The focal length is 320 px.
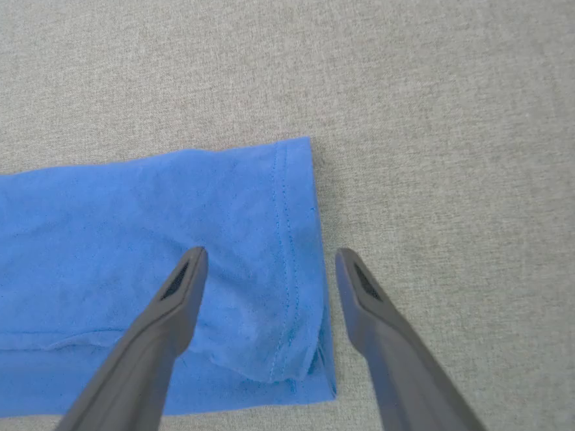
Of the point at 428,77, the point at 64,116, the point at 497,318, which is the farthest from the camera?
the point at 64,116

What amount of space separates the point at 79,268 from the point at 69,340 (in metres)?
0.040

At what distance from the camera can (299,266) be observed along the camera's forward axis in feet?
0.490

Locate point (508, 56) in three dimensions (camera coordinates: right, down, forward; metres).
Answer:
(0.109, -0.079, 0.165)

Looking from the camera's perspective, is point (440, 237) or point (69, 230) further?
point (69, 230)

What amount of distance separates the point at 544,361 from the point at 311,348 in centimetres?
10.3

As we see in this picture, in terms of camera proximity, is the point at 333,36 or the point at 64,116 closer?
the point at 333,36

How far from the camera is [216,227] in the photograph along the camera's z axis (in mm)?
159

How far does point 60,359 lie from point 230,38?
0.686 feet

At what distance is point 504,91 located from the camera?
161 mm

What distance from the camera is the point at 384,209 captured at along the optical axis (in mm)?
156

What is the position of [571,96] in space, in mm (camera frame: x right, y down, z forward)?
(135, -57, 157)

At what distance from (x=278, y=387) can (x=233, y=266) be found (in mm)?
61

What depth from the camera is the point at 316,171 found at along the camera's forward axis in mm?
165

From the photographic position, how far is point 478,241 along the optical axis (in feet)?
0.486

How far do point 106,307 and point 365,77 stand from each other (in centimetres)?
18.3

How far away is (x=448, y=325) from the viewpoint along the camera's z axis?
144mm

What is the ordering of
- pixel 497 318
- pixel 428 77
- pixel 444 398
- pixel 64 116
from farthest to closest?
pixel 64 116 → pixel 428 77 → pixel 497 318 → pixel 444 398

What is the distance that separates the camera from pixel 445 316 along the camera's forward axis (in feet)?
0.476

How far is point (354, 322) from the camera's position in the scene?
0.088m

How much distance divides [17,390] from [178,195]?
145 millimetres

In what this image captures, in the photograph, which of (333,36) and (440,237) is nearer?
(440,237)

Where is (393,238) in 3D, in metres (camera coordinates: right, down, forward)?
(0.050, 0.011, 0.153)
